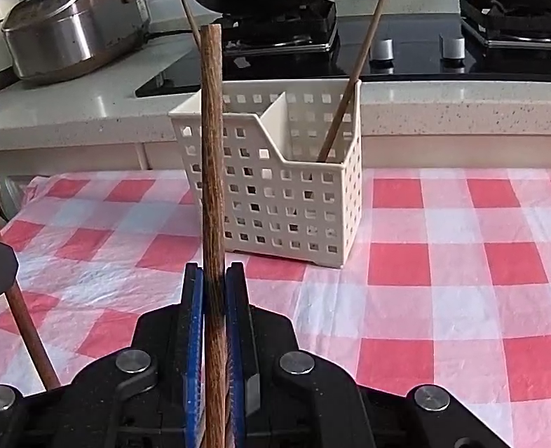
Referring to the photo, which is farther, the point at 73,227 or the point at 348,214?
the point at 73,227

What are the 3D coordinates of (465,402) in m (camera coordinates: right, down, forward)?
(0.133, 0.124, 0.260)

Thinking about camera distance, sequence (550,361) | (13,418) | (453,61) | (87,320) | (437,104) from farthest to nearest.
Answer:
1. (453,61)
2. (437,104)
3. (87,320)
4. (550,361)
5. (13,418)

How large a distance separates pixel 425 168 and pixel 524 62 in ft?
0.779

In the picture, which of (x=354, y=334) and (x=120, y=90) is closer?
(x=354, y=334)

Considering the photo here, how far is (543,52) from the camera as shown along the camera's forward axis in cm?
54.7

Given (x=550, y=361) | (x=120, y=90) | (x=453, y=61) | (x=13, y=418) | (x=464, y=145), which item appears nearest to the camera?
(x=13, y=418)

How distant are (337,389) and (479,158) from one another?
47.3 cm

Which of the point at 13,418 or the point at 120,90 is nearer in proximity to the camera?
the point at 13,418

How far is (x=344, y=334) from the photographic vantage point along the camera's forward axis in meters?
0.326

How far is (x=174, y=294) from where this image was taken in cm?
38.4

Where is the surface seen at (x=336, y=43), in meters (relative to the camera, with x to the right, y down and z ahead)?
(0.110, -0.297, 0.679)

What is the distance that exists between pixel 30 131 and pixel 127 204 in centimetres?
22.4

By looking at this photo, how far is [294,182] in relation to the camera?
347mm

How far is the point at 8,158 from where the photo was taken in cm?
64.1

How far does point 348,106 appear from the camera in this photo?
0.363 metres

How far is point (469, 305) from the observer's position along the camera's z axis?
0.329 metres

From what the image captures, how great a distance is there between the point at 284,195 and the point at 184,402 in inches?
11.39

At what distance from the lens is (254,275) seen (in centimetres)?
39.5

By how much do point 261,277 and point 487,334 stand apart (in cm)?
20.4

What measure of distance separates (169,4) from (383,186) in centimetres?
82.7

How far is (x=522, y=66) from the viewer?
504 mm

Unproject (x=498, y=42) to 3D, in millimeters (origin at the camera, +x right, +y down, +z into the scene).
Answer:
(360, -266, 571)
